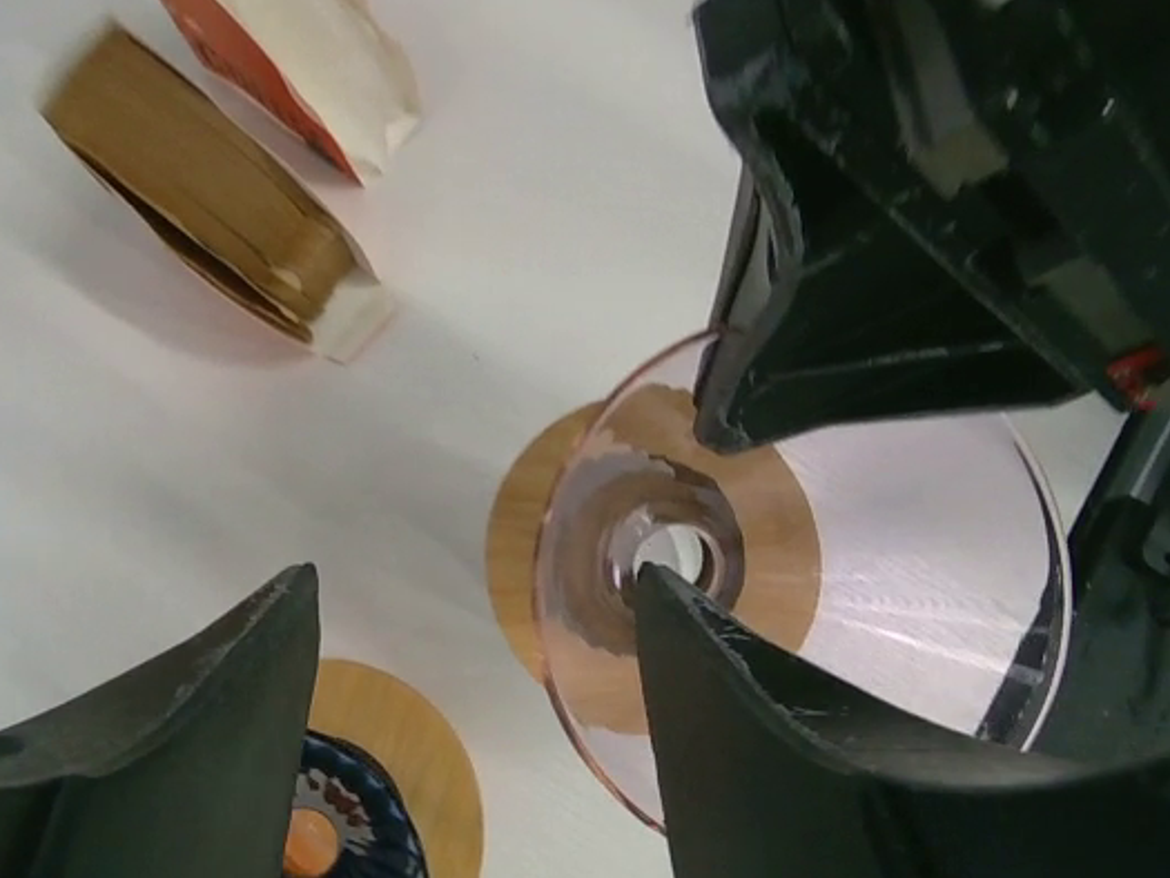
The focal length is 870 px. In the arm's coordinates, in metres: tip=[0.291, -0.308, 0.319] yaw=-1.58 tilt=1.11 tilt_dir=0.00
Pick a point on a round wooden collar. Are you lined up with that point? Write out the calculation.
Round wooden collar: at (368, 707)
Where the gripper would land if it went straight down: (498, 648)
Gap right in the picture ≈ -0.044 m
Gap up in the picture ≈ -0.025 m
Picture right, in the arm's axes = (cos(yaw), sin(yaw)) = (cos(-1.58), sin(-1.58)) = (-0.009, -1.000)
Picture up, in the arm's axes = (-sin(yaw), cos(yaw)) = (1.000, -0.009)
Move = gap right × picture right + gap up × picture up = -0.044 × (-0.009, -1.000) + (-0.025) × (1.000, -0.009) = (-0.025, 0.044) m
Goal = tip + move = (0.291, -0.308) + (-0.025, 0.044) = (0.266, -0.264) m
Length of the move = √((-0.025)² + 0.044²) = 0.051 m
Lined up (within 0.02 m)? 0.051 ≥ 0.02, so no
